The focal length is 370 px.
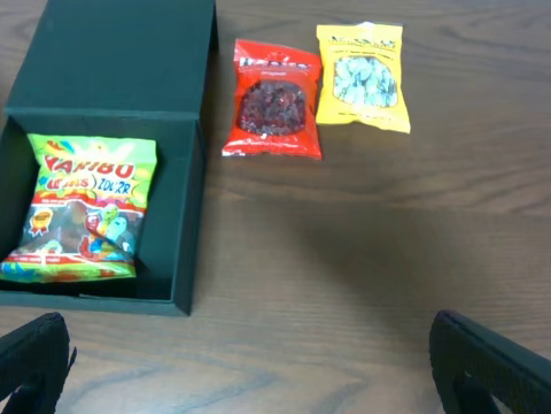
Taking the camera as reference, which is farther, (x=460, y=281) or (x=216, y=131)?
(x=216, y=131)

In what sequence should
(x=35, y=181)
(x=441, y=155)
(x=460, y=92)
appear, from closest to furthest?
(x=35, y=181) → (x=441, y=155) → (x=460, y=92)

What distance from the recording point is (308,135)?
42.7cm

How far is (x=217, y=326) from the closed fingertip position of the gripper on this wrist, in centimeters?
28.7

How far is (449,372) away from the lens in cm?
8.9

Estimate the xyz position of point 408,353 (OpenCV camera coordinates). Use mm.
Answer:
(126, 140, 367)

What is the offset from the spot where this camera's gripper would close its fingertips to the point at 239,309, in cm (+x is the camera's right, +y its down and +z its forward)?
(-2.8, 6.9, 27.7)

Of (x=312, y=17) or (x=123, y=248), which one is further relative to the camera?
(x=312, y=17)

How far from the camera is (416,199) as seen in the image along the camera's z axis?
433 millimetres

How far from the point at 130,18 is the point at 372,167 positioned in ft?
1.078

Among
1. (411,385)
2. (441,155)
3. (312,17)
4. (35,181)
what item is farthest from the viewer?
(312,17)

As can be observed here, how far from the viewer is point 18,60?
480mm

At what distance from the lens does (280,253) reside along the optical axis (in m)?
0.398

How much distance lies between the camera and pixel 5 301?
1.068ft

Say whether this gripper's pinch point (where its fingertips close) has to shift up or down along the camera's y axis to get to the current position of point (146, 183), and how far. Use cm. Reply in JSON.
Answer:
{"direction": "up", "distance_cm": 6.0}

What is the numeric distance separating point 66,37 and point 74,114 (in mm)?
110

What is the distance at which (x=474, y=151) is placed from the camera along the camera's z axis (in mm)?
465

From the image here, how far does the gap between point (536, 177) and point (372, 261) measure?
0.742 feet

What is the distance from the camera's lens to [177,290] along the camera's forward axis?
0.302 m

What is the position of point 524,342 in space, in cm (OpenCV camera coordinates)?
(23.9, 13.0, 37.9)

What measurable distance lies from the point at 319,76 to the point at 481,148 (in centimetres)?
21.5

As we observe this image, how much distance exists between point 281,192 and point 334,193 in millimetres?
60

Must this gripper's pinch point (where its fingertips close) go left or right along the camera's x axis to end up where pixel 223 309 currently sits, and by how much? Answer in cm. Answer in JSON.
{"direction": "left", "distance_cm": 4.4}

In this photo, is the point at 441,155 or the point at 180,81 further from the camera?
the point at 441,155

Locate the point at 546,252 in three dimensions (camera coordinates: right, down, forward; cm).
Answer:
(28.6, 4.8, 41.8)

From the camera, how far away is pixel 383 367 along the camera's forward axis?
14.21 inches

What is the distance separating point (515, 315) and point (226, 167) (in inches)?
13.25
